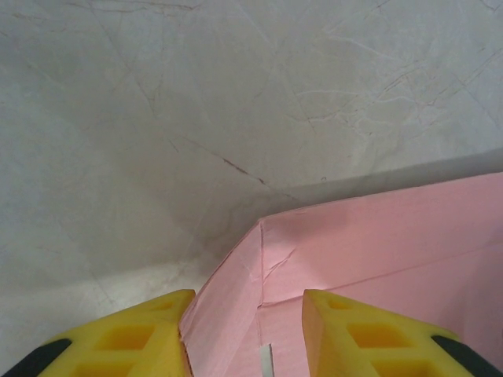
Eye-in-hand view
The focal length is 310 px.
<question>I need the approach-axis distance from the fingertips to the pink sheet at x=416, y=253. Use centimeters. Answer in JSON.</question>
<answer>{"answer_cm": 4.4}</answer>
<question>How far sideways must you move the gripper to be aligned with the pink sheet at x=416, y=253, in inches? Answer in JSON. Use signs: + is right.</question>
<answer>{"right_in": 3.0}</answer>
